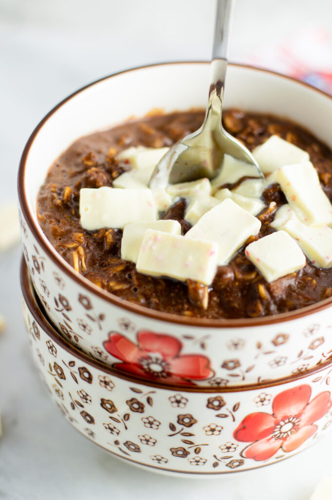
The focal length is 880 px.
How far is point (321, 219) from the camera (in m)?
0.304
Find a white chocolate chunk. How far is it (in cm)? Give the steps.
Position in the image: (177, 257)
Opposite edges: (140, 250), (216, 264)
Span in pixels = √((216 − 140)² + (264 − 250)²) = 77 px
Real span ≈ 2.4 cm
Distance from the camera = focal length × real span ÷ span in pixels = 880 × 2.4 ÷ 77 = 27.4 cm
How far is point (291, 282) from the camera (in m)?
0.282
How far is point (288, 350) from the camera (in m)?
0.255
